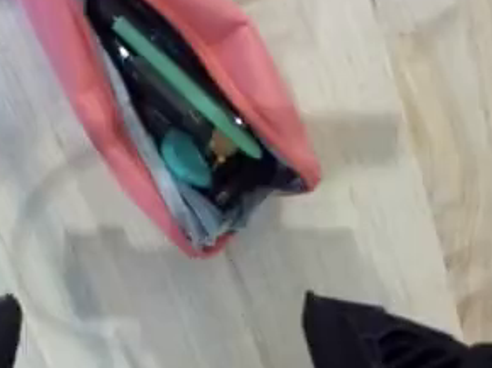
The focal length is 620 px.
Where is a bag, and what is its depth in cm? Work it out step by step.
Location: (160, 60)
Endpoints: (86, 127), (256, 36)
Apparent size = sqrt((256 - 86)**2 + (127 - 36)**2) = 193 px
Actual size ~ 9.9 cm
Depth = focal length * actual size / apparent size = 620 * 9.9 / 193 = 31.8 cm
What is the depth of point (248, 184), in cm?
37.4
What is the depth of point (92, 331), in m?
0.437
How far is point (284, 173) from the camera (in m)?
0.358
